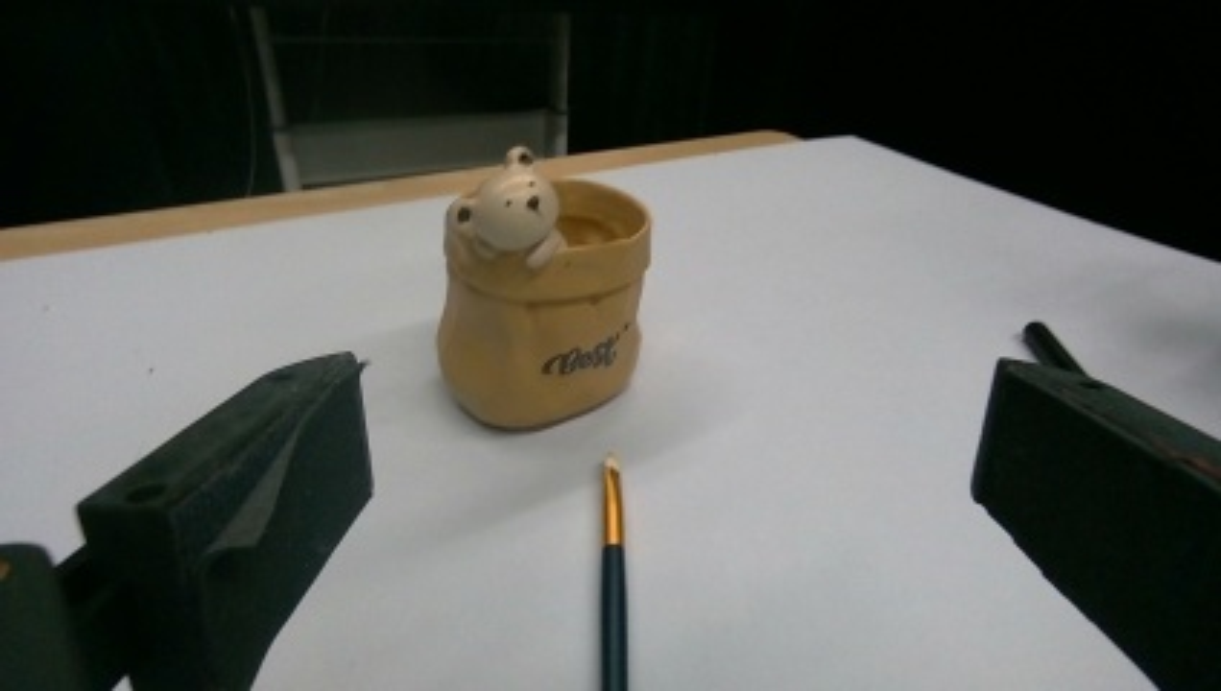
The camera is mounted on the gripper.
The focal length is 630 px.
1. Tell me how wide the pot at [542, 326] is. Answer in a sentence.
My estimate is 7.2 cm.
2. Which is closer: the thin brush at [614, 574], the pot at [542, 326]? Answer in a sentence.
The thin brush is closer.
